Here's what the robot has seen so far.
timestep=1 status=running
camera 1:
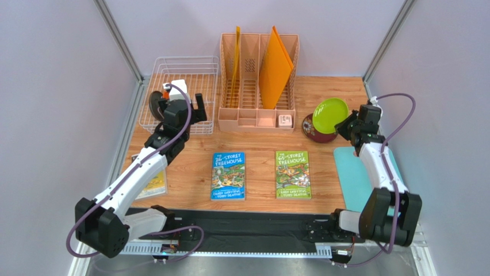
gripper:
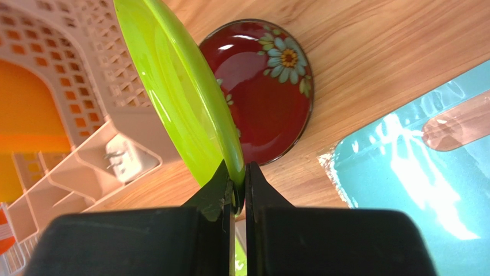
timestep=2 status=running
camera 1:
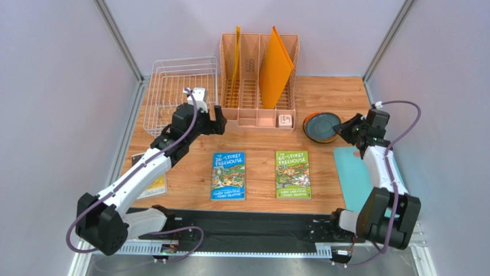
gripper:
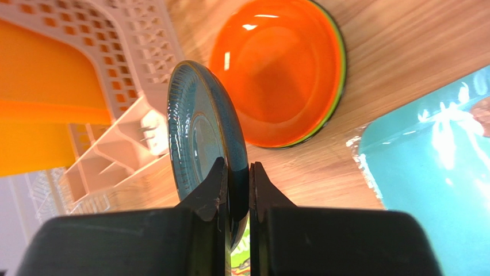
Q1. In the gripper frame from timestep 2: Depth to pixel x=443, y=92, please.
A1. 19.3 centimeters

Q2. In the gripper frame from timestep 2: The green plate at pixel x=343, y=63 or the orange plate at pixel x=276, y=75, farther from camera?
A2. the orange plate

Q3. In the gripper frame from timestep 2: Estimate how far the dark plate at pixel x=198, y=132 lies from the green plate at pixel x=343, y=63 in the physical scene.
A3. 13.7 centimeters

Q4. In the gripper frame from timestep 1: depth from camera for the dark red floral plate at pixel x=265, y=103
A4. 27.0 centimeters

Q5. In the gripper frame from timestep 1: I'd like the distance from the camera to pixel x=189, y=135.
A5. 19.4 centimeters

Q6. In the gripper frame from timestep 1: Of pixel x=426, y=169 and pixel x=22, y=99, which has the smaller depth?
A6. pixel x=426, y=169

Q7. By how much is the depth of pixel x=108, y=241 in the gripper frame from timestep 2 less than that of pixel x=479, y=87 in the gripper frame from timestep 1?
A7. 16.1 centimeters

